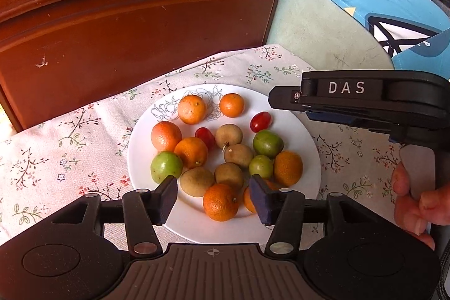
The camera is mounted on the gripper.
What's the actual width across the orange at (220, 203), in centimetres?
3.0
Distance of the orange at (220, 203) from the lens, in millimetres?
176
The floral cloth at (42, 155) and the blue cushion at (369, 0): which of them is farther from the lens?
blue cushion
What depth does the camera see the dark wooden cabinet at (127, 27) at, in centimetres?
24.3
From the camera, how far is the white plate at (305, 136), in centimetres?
26.1
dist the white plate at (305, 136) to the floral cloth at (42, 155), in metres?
0.307
